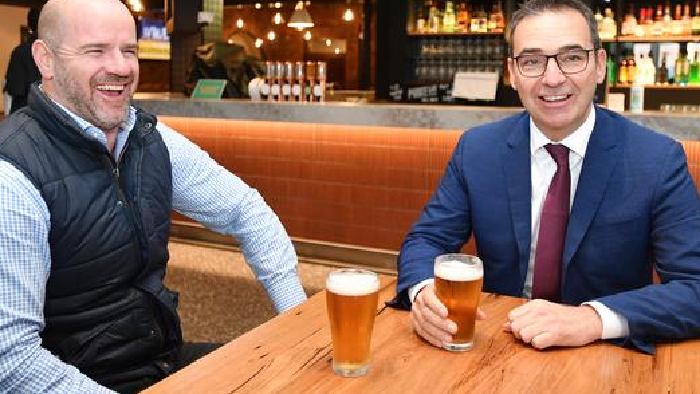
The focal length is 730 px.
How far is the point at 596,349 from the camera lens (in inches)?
50.0

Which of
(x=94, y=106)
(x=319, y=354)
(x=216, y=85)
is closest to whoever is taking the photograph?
(x=319, y=354)

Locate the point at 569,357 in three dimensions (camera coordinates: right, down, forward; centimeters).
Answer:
(36, 27, 122)

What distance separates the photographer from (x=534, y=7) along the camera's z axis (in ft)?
5.50

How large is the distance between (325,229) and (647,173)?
3505 millimetres

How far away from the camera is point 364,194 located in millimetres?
4810

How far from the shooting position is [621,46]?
6508 mm

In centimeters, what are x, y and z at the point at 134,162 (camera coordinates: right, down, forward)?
(-49, -8, 166)

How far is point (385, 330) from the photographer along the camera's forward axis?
4.42 ft

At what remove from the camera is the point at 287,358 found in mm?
1190

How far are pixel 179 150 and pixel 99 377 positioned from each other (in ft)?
1.92

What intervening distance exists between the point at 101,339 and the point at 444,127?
9.76 ft

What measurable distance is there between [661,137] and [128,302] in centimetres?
128

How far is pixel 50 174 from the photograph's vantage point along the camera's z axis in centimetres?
148

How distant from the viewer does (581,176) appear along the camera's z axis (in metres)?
1.67

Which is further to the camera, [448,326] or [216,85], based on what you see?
[216,85]

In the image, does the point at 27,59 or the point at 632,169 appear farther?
the point at 27,59

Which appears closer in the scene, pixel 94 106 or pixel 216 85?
pixel 94 106

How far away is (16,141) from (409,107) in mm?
3032

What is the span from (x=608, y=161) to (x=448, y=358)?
0.72 meters

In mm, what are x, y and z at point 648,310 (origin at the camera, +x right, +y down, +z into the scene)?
(530, 201, 1309)

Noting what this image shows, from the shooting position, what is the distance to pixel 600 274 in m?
1.68

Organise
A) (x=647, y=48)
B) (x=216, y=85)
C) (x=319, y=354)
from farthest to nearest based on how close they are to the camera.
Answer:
(x=647, y=48) > (x=216, y=85) > (x=319, y=354)
